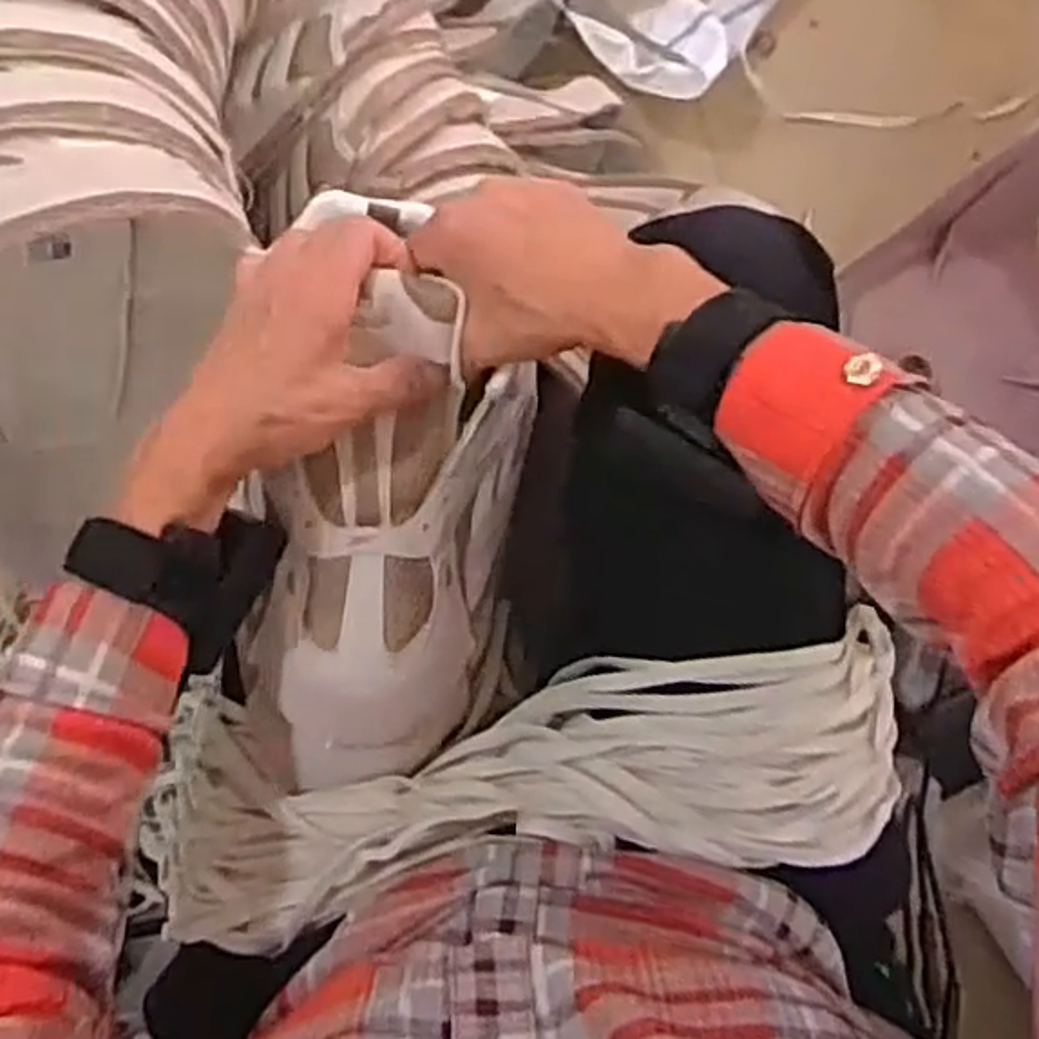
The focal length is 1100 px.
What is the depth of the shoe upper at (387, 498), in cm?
50.1
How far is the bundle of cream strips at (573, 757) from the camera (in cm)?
50.5
